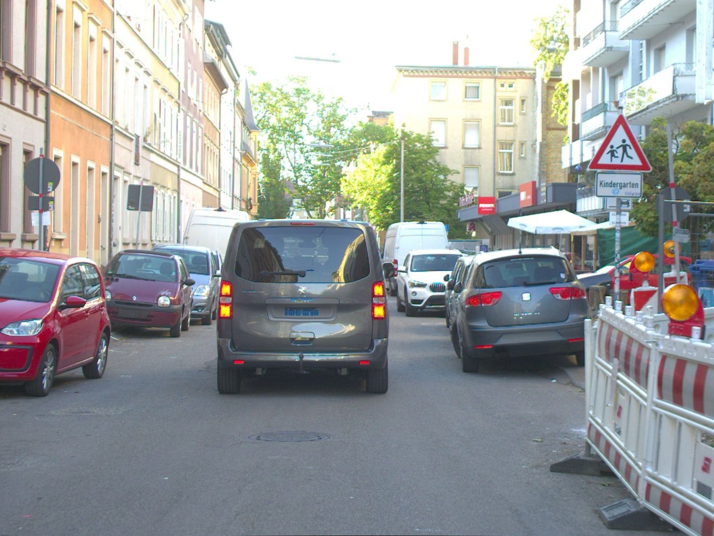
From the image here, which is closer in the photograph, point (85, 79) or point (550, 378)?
point (550, 378)

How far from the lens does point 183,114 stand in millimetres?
60177

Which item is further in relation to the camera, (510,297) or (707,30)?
(707,30)

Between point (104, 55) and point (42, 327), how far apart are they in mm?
26207

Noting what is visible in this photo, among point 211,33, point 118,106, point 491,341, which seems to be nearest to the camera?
point 491,341

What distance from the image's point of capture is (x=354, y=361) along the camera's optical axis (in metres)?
15.6

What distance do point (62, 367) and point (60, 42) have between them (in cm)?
1897

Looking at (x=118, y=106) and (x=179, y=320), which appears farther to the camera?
(x=118, y=106)

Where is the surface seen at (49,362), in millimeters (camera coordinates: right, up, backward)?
(-3207, -980, -15948)

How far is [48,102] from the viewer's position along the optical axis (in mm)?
32759

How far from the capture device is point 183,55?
195ft

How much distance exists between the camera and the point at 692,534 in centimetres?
790

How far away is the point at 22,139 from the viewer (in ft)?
99.3

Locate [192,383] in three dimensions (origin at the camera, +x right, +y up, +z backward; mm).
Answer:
(-1964, -1364, -18222)

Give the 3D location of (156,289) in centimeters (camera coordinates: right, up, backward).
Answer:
(-345, -37, -2632)

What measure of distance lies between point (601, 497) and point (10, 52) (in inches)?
849

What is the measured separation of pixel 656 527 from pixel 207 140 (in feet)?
214

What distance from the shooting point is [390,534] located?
8435mm

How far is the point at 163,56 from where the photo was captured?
53962 mm

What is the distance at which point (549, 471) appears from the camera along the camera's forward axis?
11.1m

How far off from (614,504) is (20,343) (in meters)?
7.98

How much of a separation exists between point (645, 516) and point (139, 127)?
4093 cm

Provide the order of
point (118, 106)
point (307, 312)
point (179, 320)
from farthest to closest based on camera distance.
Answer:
point (118, 106) > point (179, 320) > point (307, 312)
